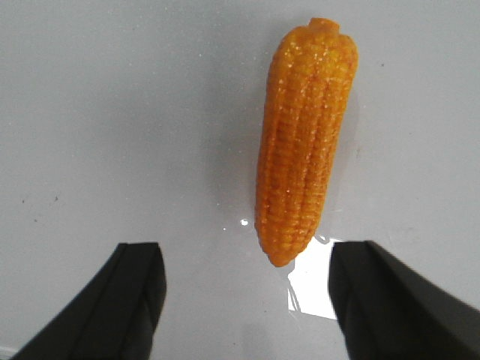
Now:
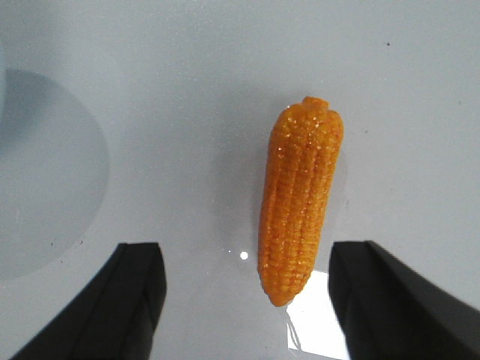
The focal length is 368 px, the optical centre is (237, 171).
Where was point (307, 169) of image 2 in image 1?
[313, 106]
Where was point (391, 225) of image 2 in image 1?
[409, 174]
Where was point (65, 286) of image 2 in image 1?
[41, 247]
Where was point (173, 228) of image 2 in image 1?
[159, 181]
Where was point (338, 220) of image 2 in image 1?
[348, 169]
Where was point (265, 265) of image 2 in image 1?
[264, 221]
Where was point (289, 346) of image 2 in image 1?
[290, 308]
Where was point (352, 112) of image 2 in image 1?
[366, 41]
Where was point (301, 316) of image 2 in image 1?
[303, 278]
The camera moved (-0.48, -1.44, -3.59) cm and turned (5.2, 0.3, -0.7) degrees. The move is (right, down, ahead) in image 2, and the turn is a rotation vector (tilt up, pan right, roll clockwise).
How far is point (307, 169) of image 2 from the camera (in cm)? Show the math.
Match in image 1: (313, 106)
Lens distortion: small
With the camera's turn undone = (313, 106) rotated by (-5.2, -0.3, 0.7) degrees = (311, 141)
Shift in y = 141 - 169 = -28 px
Pixels from centre = 141 - 171 = -30 px
Depth = (focal length · move down - pixels from centre · move ahead) / shift = (368 · (-1.44) - (-30) · (-3.59)) / (-28) = (-529.92 - 107.7) / (-28) = -637.62 / (-28) = 22.8 cm
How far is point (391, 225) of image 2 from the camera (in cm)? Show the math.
Match in image 1: (409, 174)
Lens distortion: small
With the camera's turn undone = (409, 174) rotated by (-5.2, -0.3, 0.7) degrees = (407, 210)
Shift in x = 407 - 391 = 16 px
Pixels from centre = 407 - 237 = 170 px
Depth = (focal length · move right - pixels from centre · move ahead) / shift = (368 · (-0.48) - 170 · (-3.59)) / 16 = (-176.64 - (-610.3)) / 16 = 433.66 / 16 = 27.1 cm
